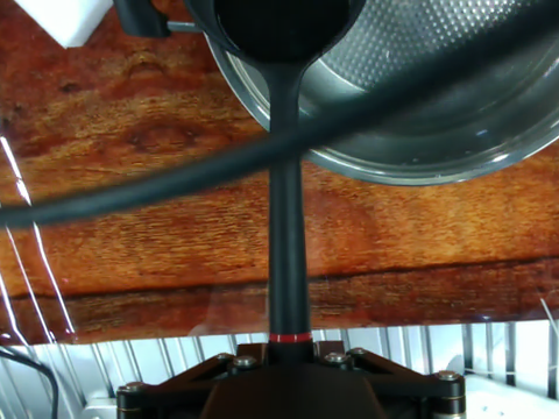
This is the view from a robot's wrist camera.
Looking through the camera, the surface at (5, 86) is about 0.49 m away.
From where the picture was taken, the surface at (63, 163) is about 0.51 m away.
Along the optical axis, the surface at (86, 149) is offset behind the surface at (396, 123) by 0.08 m.
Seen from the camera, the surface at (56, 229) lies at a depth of 0.54 m.
